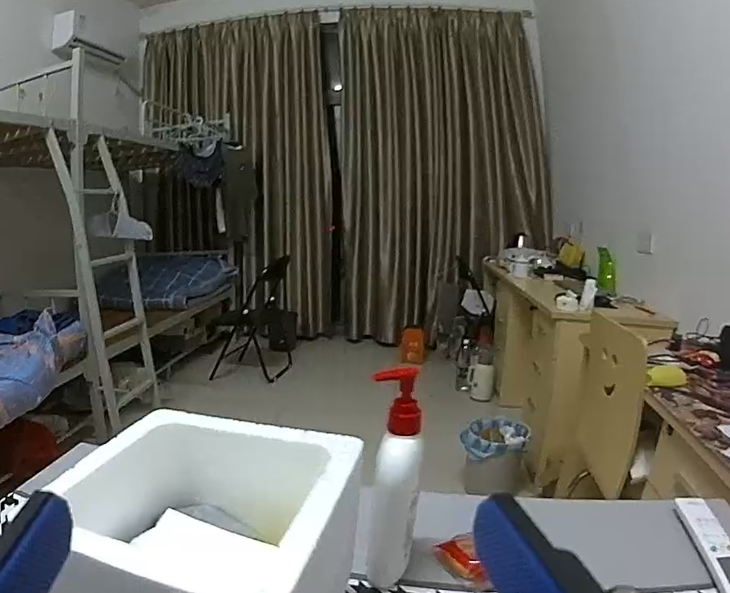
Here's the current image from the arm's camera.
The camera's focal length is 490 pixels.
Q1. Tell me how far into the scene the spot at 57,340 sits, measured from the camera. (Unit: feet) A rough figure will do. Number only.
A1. 5

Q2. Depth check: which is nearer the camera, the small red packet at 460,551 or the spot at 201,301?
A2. small red packet at 460,551

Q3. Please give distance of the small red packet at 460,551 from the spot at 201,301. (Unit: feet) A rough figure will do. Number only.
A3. 10

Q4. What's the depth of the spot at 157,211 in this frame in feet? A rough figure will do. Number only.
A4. 13

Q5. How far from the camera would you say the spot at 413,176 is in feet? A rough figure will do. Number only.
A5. 12

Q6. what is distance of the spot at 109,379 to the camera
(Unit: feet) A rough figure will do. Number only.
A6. 6

